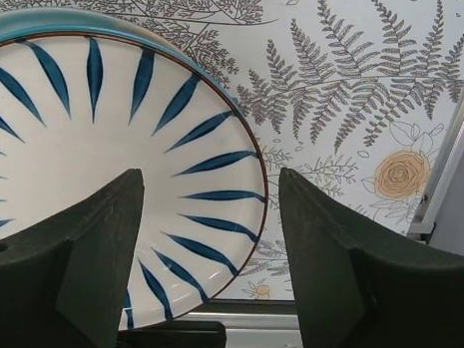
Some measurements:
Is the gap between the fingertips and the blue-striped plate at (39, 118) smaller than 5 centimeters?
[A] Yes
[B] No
B
